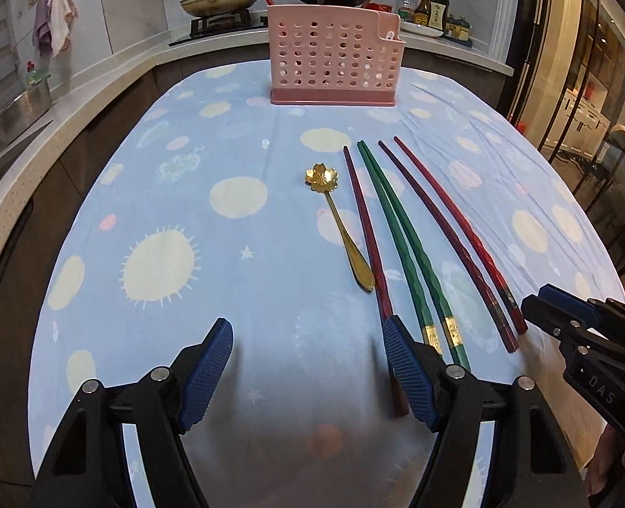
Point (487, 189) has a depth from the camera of 23.2 centimeters.
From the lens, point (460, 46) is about 68.0 centimeters away.
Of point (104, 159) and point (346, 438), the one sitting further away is point (104, 159).
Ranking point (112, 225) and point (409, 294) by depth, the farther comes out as point (112, 225).
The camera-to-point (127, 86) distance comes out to 42.6 centimeters.
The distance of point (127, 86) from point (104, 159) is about 20.8 centimeters.
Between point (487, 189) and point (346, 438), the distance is 26.4 centimeters.
